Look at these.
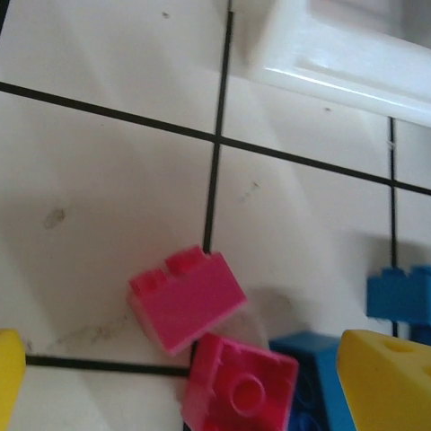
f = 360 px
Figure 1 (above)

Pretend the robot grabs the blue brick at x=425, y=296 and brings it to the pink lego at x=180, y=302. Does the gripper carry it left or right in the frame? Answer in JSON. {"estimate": "left"}
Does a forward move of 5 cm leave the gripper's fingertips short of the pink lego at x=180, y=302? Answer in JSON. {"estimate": false}
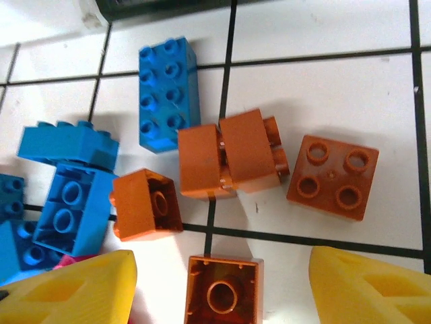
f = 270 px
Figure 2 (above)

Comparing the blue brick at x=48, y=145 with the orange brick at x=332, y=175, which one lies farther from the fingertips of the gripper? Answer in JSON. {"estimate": "blue brick"}
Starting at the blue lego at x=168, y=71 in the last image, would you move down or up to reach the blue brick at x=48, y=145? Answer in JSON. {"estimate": "down"}
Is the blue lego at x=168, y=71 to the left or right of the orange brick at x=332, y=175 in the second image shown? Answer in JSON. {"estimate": "left"}
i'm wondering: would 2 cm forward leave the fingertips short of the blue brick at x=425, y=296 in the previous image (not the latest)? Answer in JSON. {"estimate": true}
